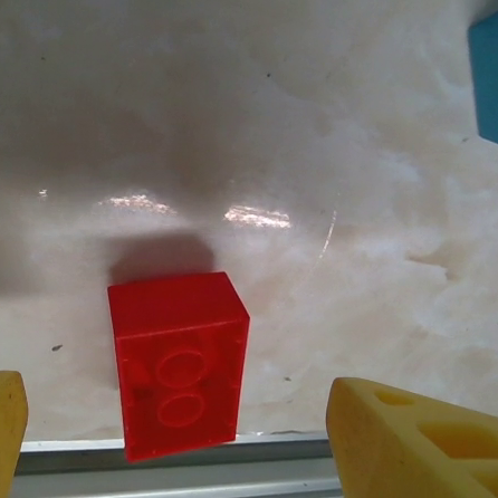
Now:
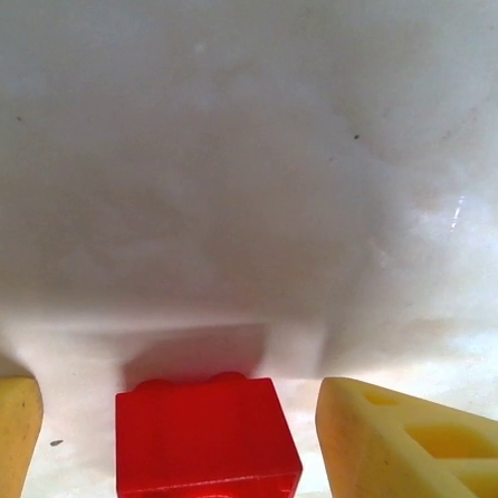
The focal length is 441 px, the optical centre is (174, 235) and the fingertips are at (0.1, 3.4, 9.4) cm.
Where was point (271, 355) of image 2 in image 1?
[224, 257]
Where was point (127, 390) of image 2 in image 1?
[116, 284]
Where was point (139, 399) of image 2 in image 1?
[125, 288]
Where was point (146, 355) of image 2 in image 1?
[129, 257]
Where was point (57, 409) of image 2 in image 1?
[59, 311]
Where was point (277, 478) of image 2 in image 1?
[232, 325]
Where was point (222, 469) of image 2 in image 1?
[193, 321]
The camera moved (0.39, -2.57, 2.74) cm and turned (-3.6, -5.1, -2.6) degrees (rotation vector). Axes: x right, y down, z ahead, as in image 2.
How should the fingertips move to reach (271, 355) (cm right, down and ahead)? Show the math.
Match in image 1: (224, 257)
Lens distortion: small
Without the rotation = (224, 257) rotated by (3.6, 5.1, 2.6) degrees = (264, 233)
Disparity in y = 233 - 355 = -122 px
Pixels from centre = 233 - 235 = -2 px
Depth = (focal length · move down - pixels from centre · move ahead) / disparity = (441 · (-2.57) - (-2) · 2.74) / (-122) = (-1133.37 - (-5.48)) / (-122) = -1127.89 / (-122) = 9.2 cm
Right of the camera = (x - centre x) · depth / focal length = (271 - 174) · 9.2 / 441 = 2.0 cm
Down from the camera = (y - centre y) · depth / focal length = (355 - 235) · 9.2 / 441 = 2.5 cm
From the fingertips = (right, down, depth) - fingertips = (2.0, 2.5, 9.2) - (0.1, 3.4, 9.4) = (1.9, -0.9, -0.2) cm
Would closing now pinch that exact spot? yes
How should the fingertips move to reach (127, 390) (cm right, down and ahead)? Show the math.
Match in image 1: (116, 284)
Lens distortion: small
Without the rotation = (116, 284) rotated by (3.6, 5.1, 2.6) degrees = (154, 254)
Disparity in y = 254 - 390 = -136 px
Pixels from centre = 254 - 235 = 19 px
Depth = (focal length · move down - pixels from centre · move ahead) / disparity = (441 · (-2.57) - 19 · 2.74) / (-136) = (-1133.37 - 52.06) / (-136) = -1185.43 / (-136) = 8.7 cm
Right of the camera = (x - centre x) · depth / focal length = (127 - 174) · 8.7 / 441 = -0.9 cm
Down from the camera = (y - centre y) · depth / focal length = (390 - 235) · 8.7 / 441 = 3.1 cm
From the fingertips = (right, down, depth) - fingertips = (-0.9, 3.1, 8.7) - (0.1, 3.4, 9.4) = (-1.0, -0.3, -0.7) cm
Would closing now pinch that exact spot? yes
